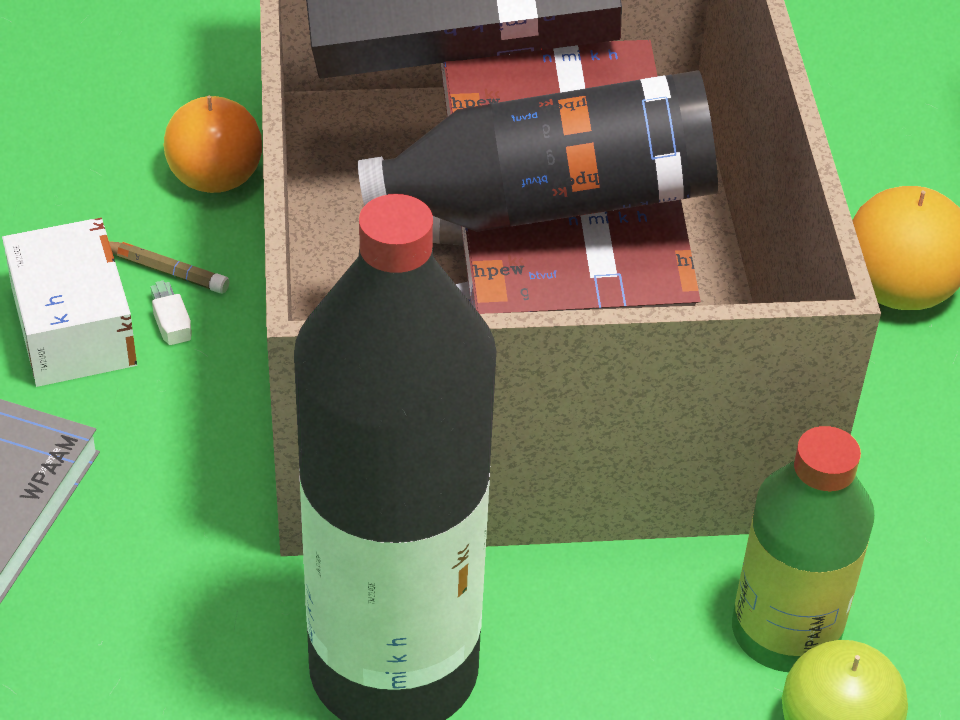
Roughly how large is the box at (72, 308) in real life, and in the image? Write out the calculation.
Real span ≈ 9.3 cm
Edges: (55, 226), (86, 375)
Span in pixels = √((86 - 55)² + (375 - 226)²) = 152 px
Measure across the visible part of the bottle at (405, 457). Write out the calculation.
Real span ≈ 8.5 cm
Edges: (299, 457), (490, 457)
Span in pixels = 490 - 299 = 191 px
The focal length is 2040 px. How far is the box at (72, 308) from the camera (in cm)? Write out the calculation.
Depth = focal length · real span / span in pixels = 2040 · 9.3 / 152 = 124.8 cm
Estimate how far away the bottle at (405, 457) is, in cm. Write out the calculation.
Depth = focal length · real span / span in pixels = 2040 · 8.5 / 191 = 90.8 cm
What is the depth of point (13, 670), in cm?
104.4
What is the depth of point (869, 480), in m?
1.151
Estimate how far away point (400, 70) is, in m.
1.361
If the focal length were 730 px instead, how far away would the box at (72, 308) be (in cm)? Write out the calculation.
Depth = focal length · real span / span in pixels = 730 · 9.3 / 152 = 44.7 cm
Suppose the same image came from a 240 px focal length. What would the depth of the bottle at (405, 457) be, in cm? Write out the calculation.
Depth = focal length · real span / span in pixels = 240 · 8.5 / 191 = 10.7 cm
